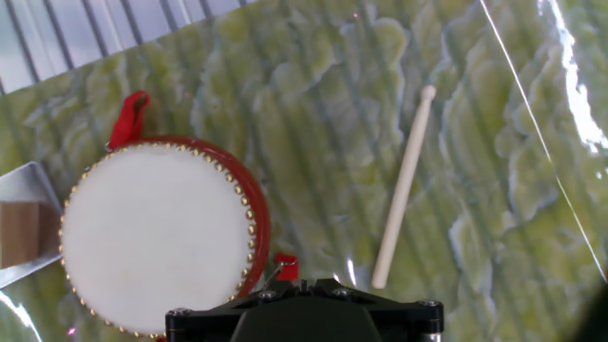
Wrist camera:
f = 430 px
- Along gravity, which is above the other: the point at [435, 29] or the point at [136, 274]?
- The point at [136, 274].
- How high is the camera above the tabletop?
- 47.5 cm.
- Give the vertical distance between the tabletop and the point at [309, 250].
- 0.0 cm.
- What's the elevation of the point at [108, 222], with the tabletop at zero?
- 11.3 cm.
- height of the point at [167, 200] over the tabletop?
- 11.4 cm.
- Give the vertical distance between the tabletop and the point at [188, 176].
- 11.3 cm.
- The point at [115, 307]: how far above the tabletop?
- 11.2 cm.
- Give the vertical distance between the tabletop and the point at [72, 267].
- 11.0 cm.
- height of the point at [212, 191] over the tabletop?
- 11.2 cm.
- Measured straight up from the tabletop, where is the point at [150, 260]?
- 11.4 cm.
